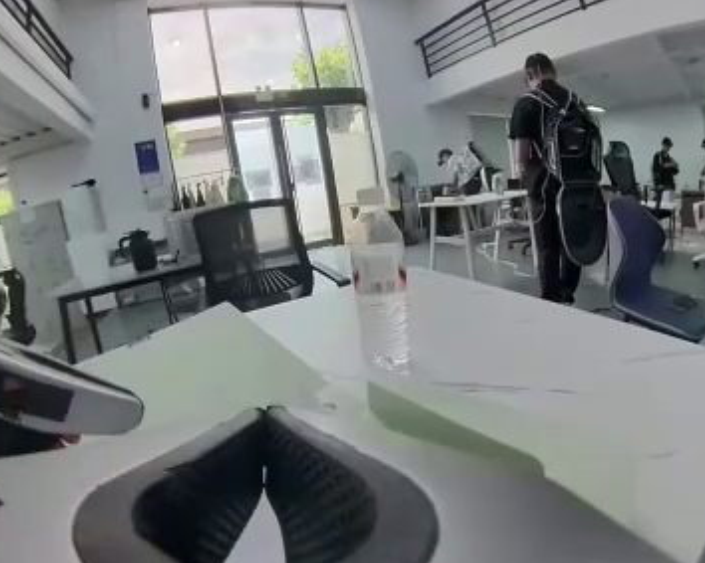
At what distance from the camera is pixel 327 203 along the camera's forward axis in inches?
227.55

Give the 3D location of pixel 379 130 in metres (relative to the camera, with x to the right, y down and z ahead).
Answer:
(0.616, -2.867, 5.496)

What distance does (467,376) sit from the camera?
1.339 feet

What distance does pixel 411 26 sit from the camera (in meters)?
5.400

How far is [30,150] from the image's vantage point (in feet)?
8.915

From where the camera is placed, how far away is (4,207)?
2.911 meters

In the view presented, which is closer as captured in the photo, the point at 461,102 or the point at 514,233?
the point at 514,233

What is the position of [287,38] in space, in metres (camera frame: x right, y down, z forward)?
(-0.974, -4.624, 4.641)

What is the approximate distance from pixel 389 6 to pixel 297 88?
2892 mm

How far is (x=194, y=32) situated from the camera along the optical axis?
378.3 centimetres

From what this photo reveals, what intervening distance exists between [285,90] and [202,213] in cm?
477.2

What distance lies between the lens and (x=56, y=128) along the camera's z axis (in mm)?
2366

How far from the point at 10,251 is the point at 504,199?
21.420ft

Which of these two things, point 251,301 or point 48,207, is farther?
point 48,207

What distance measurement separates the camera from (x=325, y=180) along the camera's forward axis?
5.633 meters

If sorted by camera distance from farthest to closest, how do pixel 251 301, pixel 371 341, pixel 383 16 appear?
pixel 383 16, pixel 251 301, pixel 371 341

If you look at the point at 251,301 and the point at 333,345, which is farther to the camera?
the point at 251,301

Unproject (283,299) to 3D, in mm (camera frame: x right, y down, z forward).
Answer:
(-331, 91, 1450)

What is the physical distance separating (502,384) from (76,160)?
219.18 inches

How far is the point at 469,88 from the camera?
503.1 cm

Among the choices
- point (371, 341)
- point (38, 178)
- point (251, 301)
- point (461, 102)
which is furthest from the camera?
point (461, 102)

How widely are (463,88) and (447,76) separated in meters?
0.482

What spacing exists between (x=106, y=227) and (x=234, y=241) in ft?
13.046
